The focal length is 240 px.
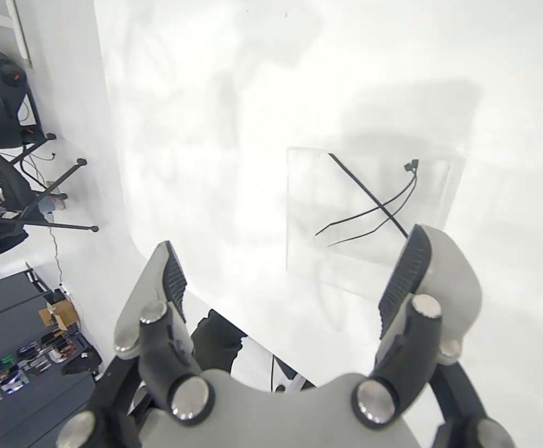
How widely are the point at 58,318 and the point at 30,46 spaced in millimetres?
3358

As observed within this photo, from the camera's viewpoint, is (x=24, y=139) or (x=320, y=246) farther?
(x=24, y=139)

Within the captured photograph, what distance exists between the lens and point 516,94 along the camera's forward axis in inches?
4.40

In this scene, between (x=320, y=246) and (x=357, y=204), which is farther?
(x=320, y=246)

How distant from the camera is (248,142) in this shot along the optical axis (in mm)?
210

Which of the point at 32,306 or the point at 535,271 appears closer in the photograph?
the point at 535,271

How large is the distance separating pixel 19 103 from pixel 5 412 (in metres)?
4.316

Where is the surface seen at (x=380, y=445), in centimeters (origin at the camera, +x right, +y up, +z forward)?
(2.5, -5.0, 5.2)

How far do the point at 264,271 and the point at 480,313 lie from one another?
176 mm

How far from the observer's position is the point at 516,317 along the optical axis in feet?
0.455

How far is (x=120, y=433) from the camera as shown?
0.066m

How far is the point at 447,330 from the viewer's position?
7.1cm

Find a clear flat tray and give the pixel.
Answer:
[308, 165]

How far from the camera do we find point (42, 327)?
3570 millimetres

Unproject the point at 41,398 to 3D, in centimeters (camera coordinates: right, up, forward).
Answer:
(-349.9, -267.1, 386.5)

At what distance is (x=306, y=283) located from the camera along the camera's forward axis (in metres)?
0.224

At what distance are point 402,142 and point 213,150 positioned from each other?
16.6cm

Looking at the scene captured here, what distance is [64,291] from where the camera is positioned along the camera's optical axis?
3.742 meters
